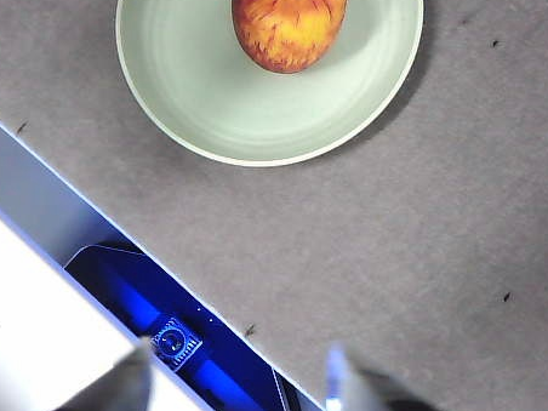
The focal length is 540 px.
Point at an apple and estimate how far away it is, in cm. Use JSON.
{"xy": [289, 5], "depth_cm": 30.7}
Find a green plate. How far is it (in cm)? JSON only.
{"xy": [238, 113], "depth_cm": 37.7}
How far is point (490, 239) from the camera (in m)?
0.35
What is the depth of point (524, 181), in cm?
35.0
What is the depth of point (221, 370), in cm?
97.5
